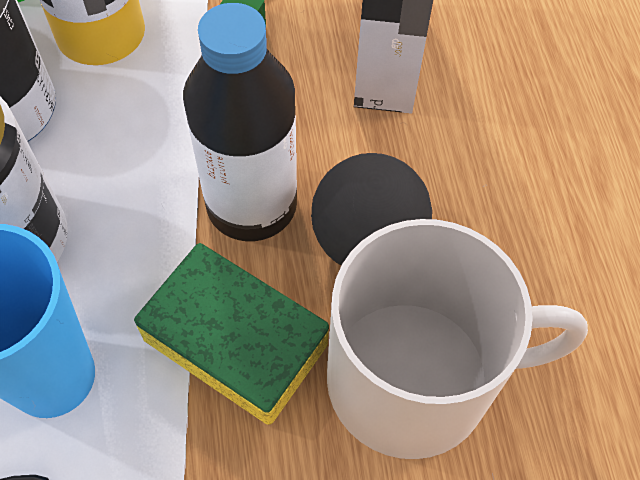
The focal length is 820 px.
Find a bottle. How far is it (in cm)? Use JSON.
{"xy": [242, 125], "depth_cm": 38.6}
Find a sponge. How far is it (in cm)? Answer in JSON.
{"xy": [233, 332], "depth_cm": 42.1}
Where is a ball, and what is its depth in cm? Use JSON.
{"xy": [365, 201], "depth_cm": 42.1}
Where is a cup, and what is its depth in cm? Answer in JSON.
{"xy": [56, 343], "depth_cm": 35.8}
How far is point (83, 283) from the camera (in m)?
0.465
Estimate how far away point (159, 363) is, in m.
0.443
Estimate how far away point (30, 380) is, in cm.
36.5
